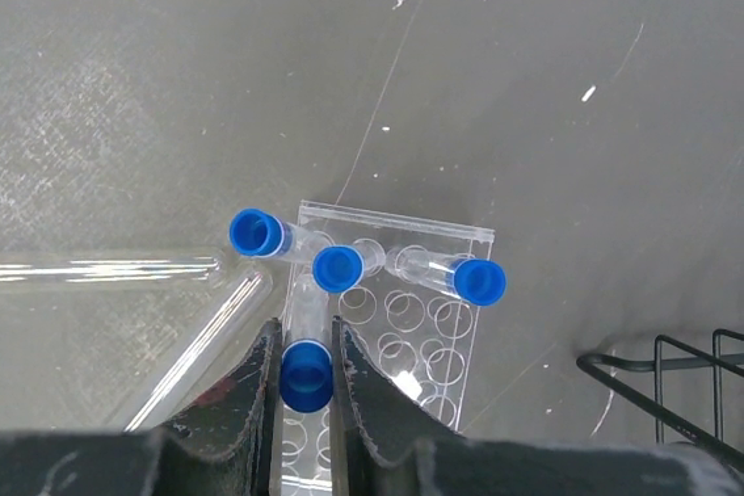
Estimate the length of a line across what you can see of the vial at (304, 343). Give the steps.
Physical span ≈ 1.1 cm
Endpoints: (285, 343), (328, 343)
Span in the image = 328 - 285 = 43 px
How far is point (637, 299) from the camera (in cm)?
23.1
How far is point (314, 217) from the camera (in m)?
0.23
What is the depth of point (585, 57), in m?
0.22
